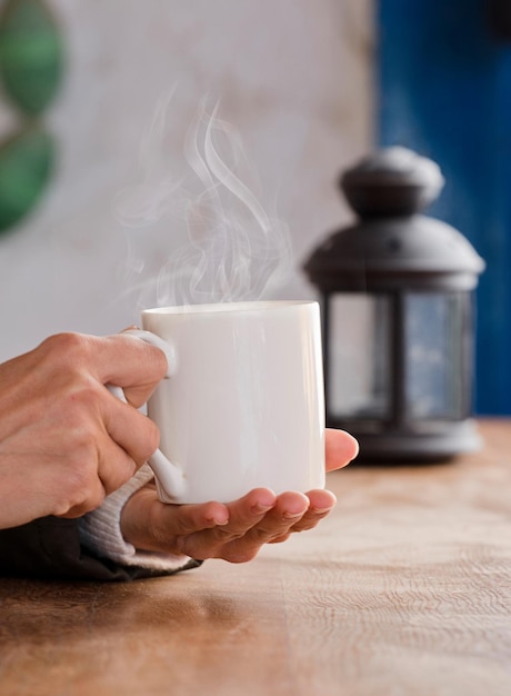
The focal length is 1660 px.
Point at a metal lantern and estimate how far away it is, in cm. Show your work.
Pixel: (398, 316)
Edges: (387, 149), (409, 460)
Size in the image = √((409 - 387)² + (460 - 149)²) = 312 px
Physical size ≈ 23.6 cm
Distance from the camera = focal length × physical size / size in the image = 1660 × 23.6 / 312 = 125.6 cm
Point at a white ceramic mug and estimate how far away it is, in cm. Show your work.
Pixel: (238, 399)
Edges: (224, 501), (247, 304)
Size in the image = √((247 - 224)² + (501 - 304)²) = 198 px
Physical size ≈ 8.6 cm
Distance from the camera = focal length × physical size / size in the image = 1660 × 8.6 / 198 = 72.1 cm
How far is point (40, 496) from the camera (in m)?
0.71
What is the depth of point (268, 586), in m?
0.77
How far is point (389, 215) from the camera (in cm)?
128.3
